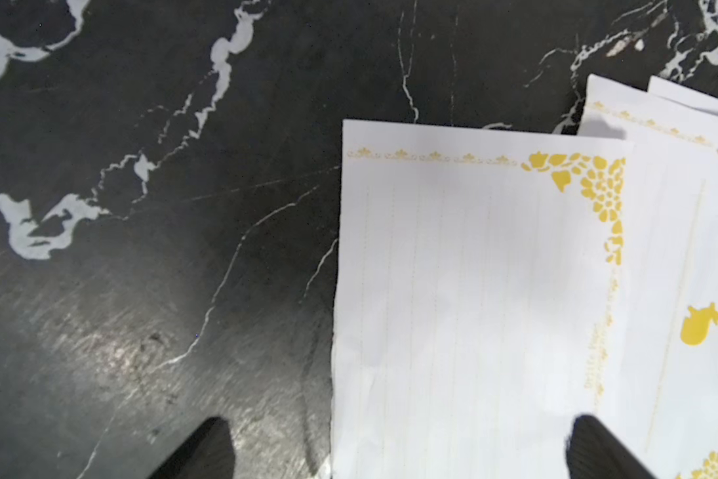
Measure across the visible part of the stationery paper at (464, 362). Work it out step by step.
Real size ≈ 10.2 cm
Edges: (332, 356), (616, 370)
Size in the image = sqrt((616 - 332)^2 + (370 - 356)^2) = 284 px
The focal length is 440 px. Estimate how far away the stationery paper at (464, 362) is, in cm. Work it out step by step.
Depth = focal length * real size / size in the image = 440 * 10.2 / 284 = 15.8 cm
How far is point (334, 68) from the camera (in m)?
0.13
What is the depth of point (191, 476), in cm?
7.6
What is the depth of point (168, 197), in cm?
12.4
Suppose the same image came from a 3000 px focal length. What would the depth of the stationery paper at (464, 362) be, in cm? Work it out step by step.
Depth = focal length * real size / size in the image = 3000 * 10.2 / 284 = 107.7 cm
